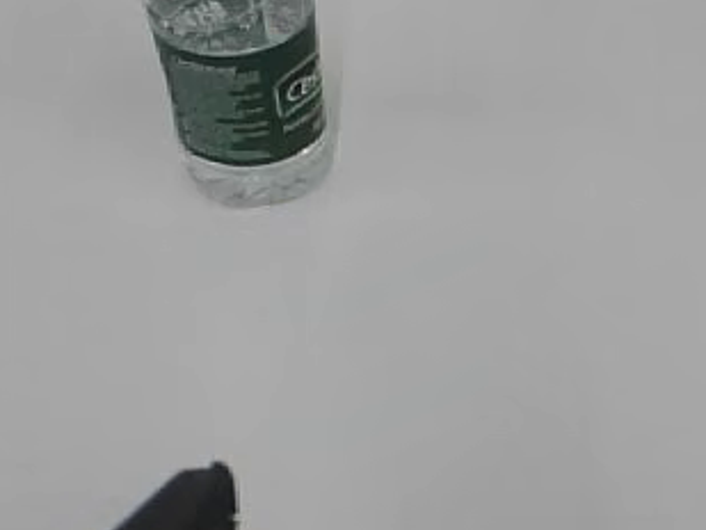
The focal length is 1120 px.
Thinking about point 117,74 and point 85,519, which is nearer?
point 85,519

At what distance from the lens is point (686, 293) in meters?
0.42

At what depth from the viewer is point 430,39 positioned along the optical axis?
51.9 centimetres

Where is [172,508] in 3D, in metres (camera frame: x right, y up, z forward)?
(-0.017, -0.023, 0.107)

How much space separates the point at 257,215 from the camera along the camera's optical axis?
1.497 ft

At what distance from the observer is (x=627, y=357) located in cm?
40.0

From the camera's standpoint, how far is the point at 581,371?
39.8cm

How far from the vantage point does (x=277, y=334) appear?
418 mm

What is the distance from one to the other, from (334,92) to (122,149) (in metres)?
0.09

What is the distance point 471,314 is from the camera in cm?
41.8

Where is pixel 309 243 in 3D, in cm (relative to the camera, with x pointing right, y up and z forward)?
(-1.7, 0.9, 44.5)

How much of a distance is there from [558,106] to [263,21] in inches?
5.96

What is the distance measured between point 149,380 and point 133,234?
7.1cm

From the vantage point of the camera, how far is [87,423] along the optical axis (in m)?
0.40

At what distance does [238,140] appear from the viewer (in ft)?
1.39

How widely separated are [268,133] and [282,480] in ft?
0.42

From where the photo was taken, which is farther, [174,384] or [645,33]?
[645,33]

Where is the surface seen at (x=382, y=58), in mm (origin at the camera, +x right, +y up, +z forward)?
(14, 94, 513)

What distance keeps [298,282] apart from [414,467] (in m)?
0.09

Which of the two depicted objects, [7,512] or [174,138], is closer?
[7,512]

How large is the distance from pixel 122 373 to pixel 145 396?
1.4cm
